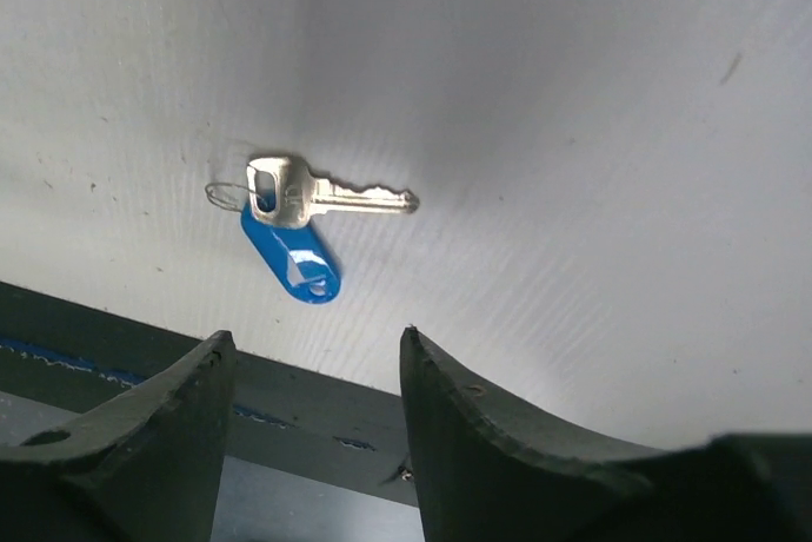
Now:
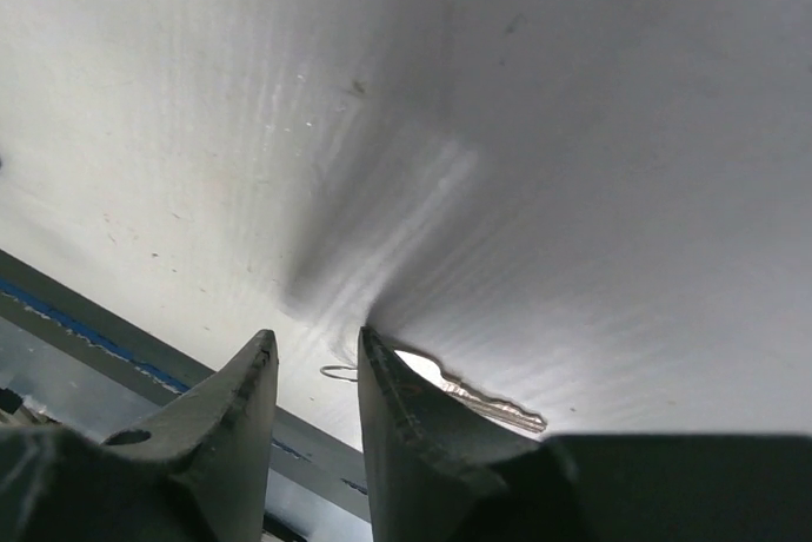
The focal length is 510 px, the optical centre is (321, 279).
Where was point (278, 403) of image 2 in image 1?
[248, 347]
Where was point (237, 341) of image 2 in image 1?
[191, 271]
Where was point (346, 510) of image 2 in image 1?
[348, 486]
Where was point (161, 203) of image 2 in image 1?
[88, 107]
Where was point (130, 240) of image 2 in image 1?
[66, 177]
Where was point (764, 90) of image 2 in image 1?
out of view
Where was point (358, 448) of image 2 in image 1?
[336, 373]
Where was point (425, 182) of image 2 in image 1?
out of view
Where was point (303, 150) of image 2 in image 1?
out of view
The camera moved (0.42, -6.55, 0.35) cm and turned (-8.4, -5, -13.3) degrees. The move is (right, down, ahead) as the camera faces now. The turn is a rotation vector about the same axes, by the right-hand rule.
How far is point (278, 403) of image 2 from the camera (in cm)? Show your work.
Match in image 1: (248, 347)
Lens distortion: small
Corrected for the turn = (248, 347) rotated by (8.4, 5, 13.3) degrees = (288, 259)
Shift in y = 259 - 403 = -144 px
Pixels from centre = 259 - 279 = -20 px
Depth = (focal length × move down - pixels from centre × move ahead) / shift = (510 × (-6.55) - (-20) × 0.35) / (-144) = (-3340.5 - (-7)) / (-144) = -3333.5 / (-144) = 23.1 cm
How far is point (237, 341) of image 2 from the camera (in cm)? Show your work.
Match in image 1: (191, 271)
Lens distortion: small
Corrected for the turn = (191, 271) rotated by (8.4, 5, 13.3) degrees = (249, 172)
Shift in y = 172 - 341 = -169 px
Pixels from centre = 172 - 279 = -107 px
Depth = (focal length × move down - pixels from centre × move ahead) / shift = (510 × (-6.55) - (-107) × 0.35) / (-169) = (-3340.5 - (-37.45)) / (-169) = -3303.05 / (-169) = 19.5 cm
